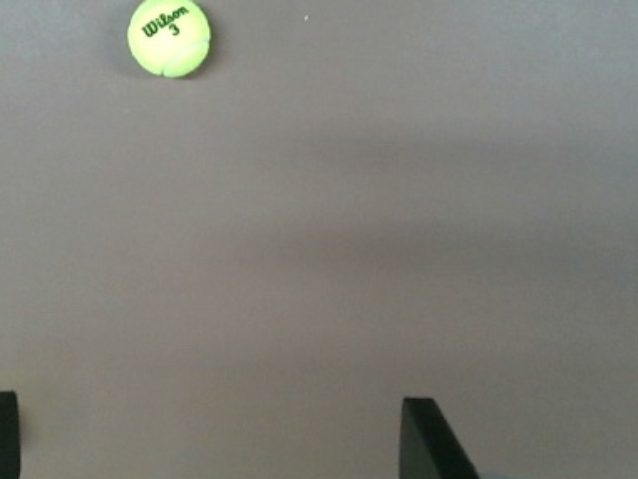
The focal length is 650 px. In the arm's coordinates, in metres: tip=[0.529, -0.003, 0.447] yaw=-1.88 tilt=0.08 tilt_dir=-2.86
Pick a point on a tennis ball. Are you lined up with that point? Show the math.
Tennis ball: at (169, 34)
Going straight down, the gripper lands at: (219, 181)
Offset right in the picture ≈ -0.035 m
Offset up in the picture ≈ 0.130 m
Picture right, in the arm's axes = (cos(yaw), sin(yaw)) = (cos(-1.88), sin(-1.88)) = (-0.304, -0.953)
Picture up, in the arm's axes = (-sin(yaw), cos(yaw)) = (0.953, -0.304)
Move = offset right × picture right + offset up × picture up = -0.035 × (-0.304, -0.953) + 0.130 × (0.953, -0.304) = (0.135, -0.006) m
Target = tip + move = (0.529, -0.003) + (0.135, -0.006) = (0.664, -0.009) m
Length of the move = √(0.135² + (-0.006)²) = 0.135 m
Lined up (within 0.02 m)? 0.135 ≥ 0.02, so no
